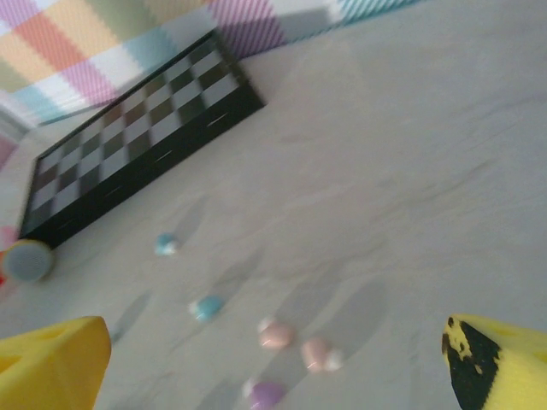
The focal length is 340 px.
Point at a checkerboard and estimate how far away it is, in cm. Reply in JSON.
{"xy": [192, 84], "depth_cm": 43.4}
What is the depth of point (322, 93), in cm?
37.5
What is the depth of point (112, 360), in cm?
30.6
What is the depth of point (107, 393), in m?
0.289
